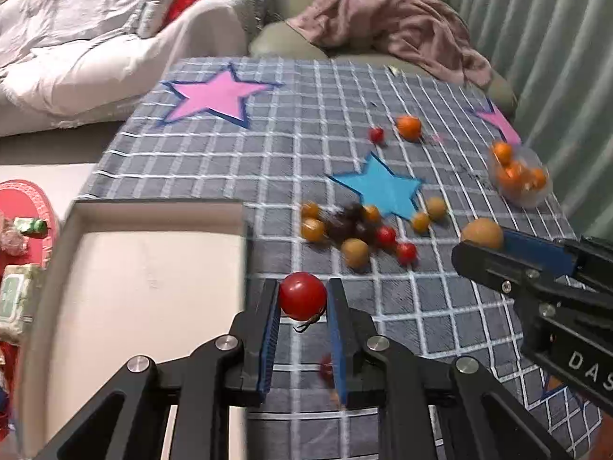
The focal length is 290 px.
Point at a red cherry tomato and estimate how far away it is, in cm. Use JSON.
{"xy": [301, 291], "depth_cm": 11.0}
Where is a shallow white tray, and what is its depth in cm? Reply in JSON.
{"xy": [141, 276], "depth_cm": 24.3}
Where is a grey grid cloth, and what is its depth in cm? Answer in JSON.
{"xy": [312, 451], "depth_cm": 16.9}
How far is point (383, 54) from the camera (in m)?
0.860
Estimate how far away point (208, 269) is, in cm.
25.8
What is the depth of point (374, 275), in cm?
27.3
